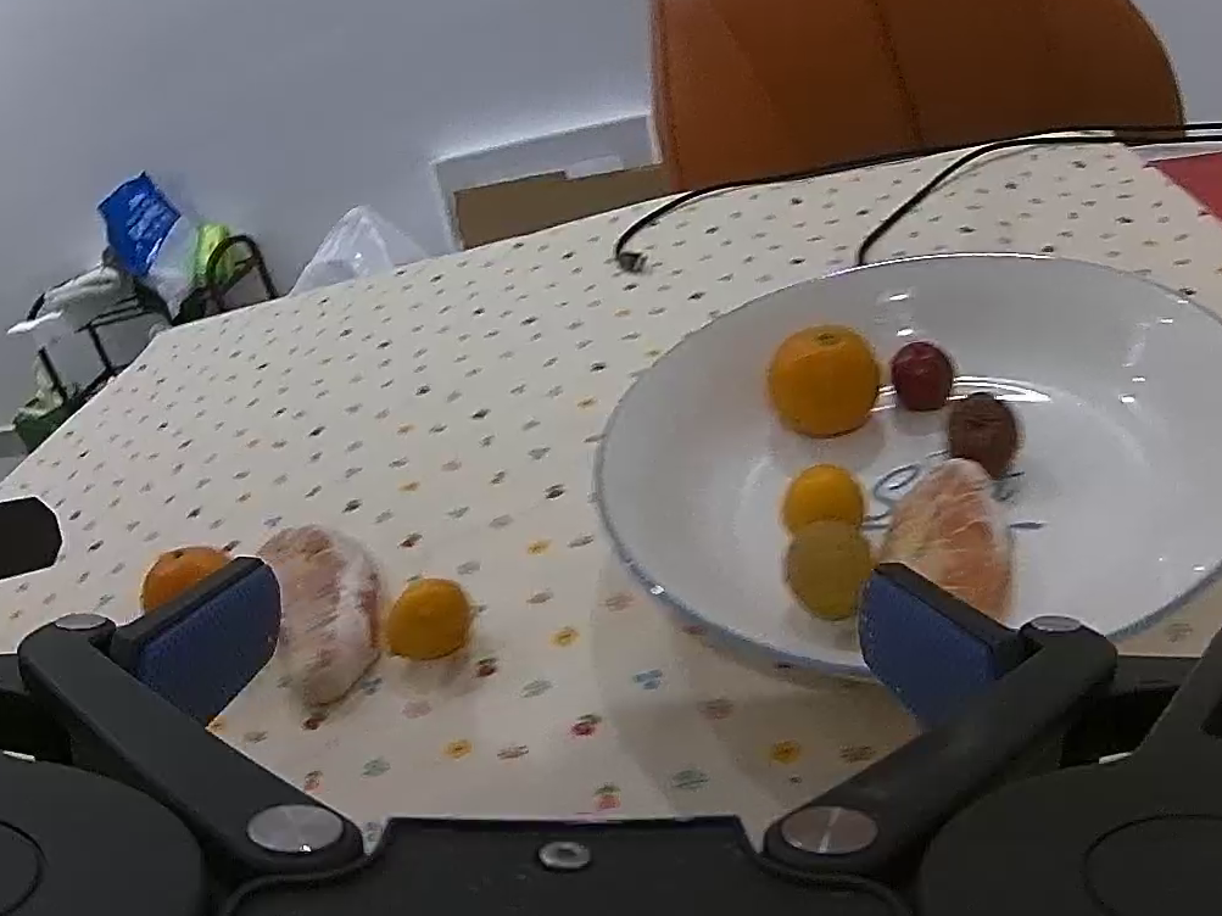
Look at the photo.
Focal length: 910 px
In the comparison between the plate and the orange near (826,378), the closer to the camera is the plate.
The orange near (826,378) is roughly 0.039 m across.
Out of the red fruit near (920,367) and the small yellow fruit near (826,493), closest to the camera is the small yellow fruit.
